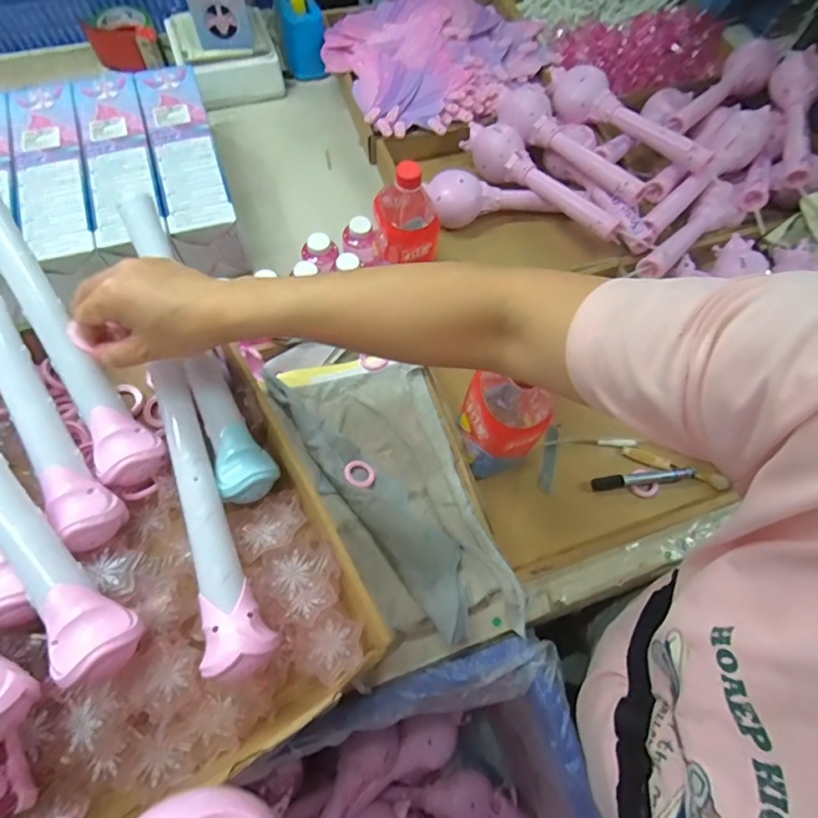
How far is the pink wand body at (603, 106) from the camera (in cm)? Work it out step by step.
Endpoints: (550, 89), (710, 153)
Physical span ≈ 28.7 cm
Apparent span = sqrt((710 - 550)^2 + (153 - 89)^2) = 172 px
Focal length ≈ 480 px
Depth = focal length * physical span / apparent span = 480 * 28.7 / 172 = 80.1 cm
